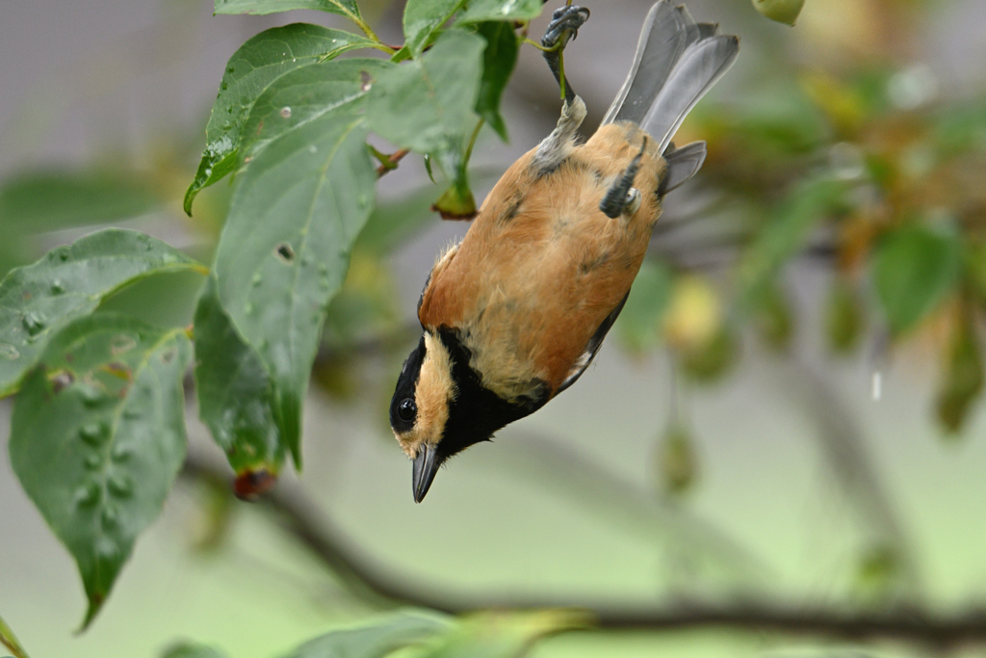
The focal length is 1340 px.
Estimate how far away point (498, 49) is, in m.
0.301
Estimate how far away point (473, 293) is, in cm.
36.7
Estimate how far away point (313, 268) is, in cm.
25.2
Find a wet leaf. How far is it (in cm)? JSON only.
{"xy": [294, 244], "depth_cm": 25.5}
